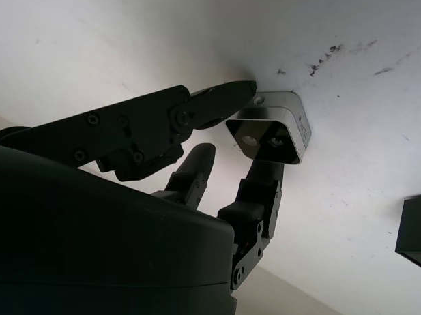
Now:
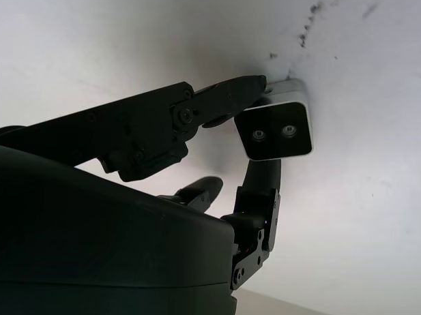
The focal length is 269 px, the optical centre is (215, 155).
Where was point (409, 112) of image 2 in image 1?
[385, 159]
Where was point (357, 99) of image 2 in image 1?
[345, 135]
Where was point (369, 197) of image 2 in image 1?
[329, 205]
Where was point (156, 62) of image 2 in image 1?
[165, 35]
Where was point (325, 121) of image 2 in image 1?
[311, 140]
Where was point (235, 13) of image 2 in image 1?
[256, 22]
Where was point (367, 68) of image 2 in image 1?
[363, 114]
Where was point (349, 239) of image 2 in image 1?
[301, 227]
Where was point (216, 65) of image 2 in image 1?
[224, 59]
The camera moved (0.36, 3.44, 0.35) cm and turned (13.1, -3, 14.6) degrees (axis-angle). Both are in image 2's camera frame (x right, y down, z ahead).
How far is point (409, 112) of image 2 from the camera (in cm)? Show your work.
Match in image 1: (385, 159)
Lens distortion: small
With the camera's turn undone = (385, 159) rotated by (-13.1, 3, -14.6) degrees = (411, 175)
Shift in y = 175 - 112 = 63 px
Pixels from centre = 175 - 155 = 20 px
Depth = (focal length * move down - pixels from centre * move ahead) / shift = (269 * 3.44 - 20 * 0.35) / 63 = (925.36 - 7) / 63 = 918.36 / 63 = 14.6 cm
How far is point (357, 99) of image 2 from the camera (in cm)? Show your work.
Match in image 1: (345, 135)
Lens distortion: small
With the camera's turn undone = (345, 135) rotated by (-13.1, 3, -14.6) degrees = (360, 162)
Shift in y = 162 - 99 = 63 px
Pixels from centre = 162 - 155 = 7 px
Depth = (focal length * move down - pixels from centre * move ahead) / shift = (269 * 3.44 - 7 * 0.35) / 63 = (925.36 - 2.45) / 63 = 922.91 / 63 = 14.6 cm
